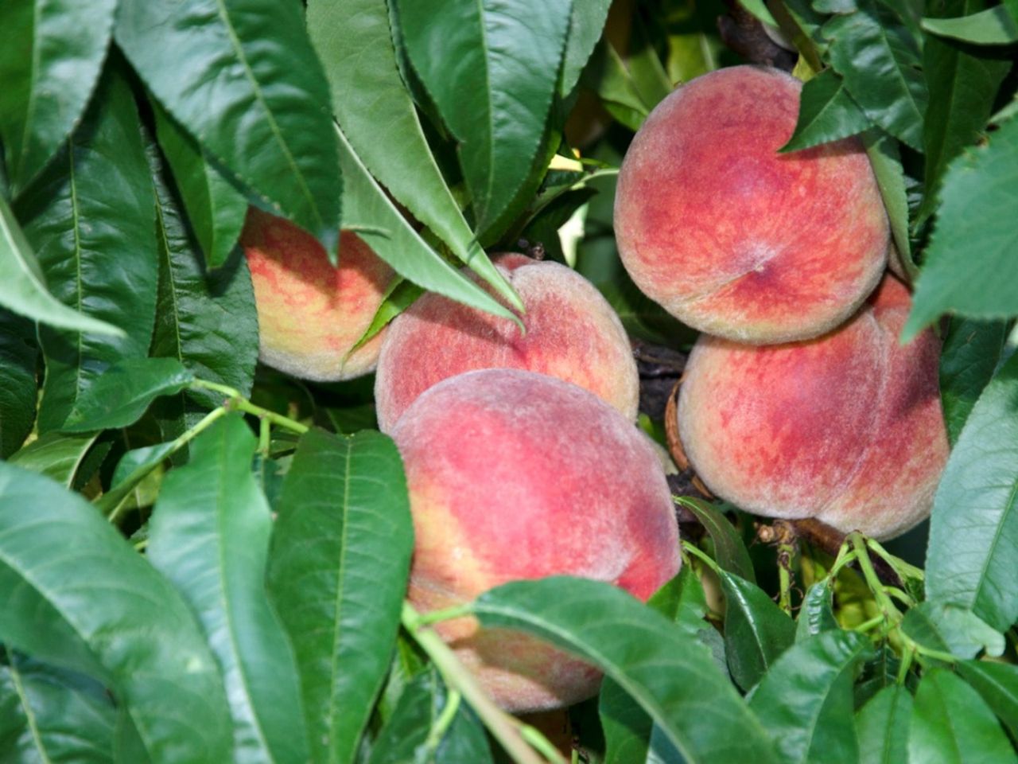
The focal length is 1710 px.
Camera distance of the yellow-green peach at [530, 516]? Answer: The yellow-green peach at [530, 516] sits about 40.6 cm away.
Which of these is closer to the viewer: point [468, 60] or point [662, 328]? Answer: Point [468, 60] sits closer.
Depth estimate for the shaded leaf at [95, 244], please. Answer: The camera is 44.1 cm from the shaded leaf at [95, 244].
